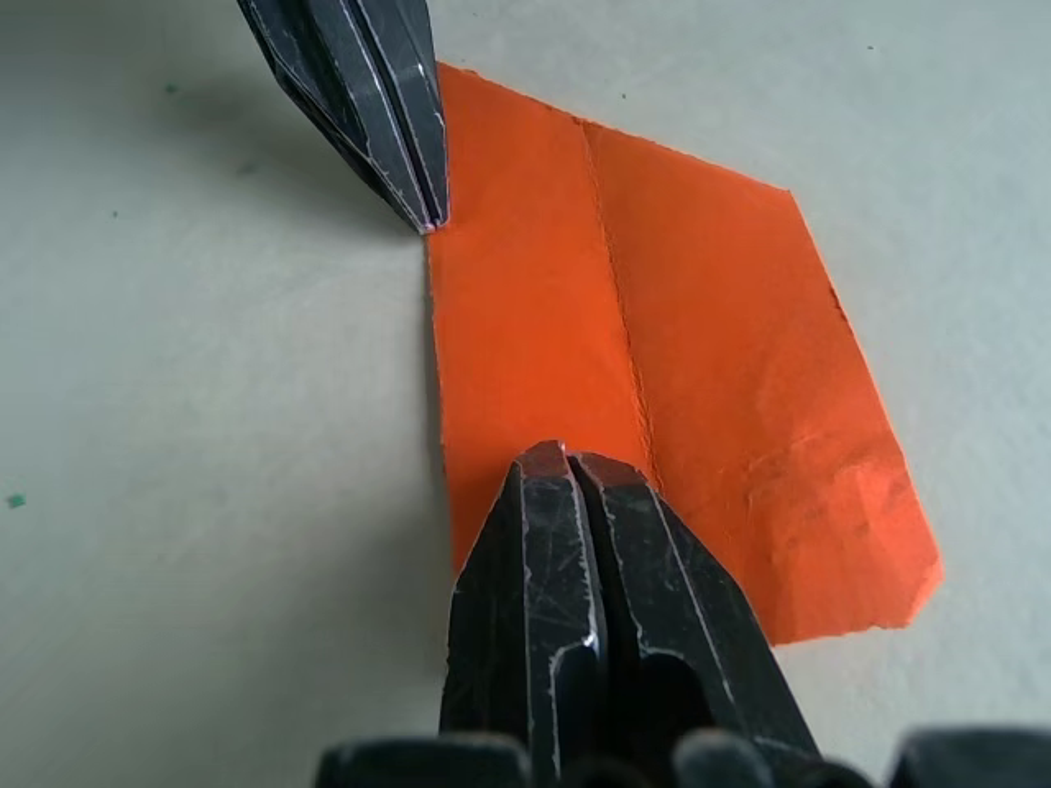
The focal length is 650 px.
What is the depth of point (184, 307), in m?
0.14
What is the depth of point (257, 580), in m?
0.11
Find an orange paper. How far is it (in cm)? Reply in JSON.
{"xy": [636, 307], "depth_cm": 12.5}
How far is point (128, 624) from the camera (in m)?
0.11
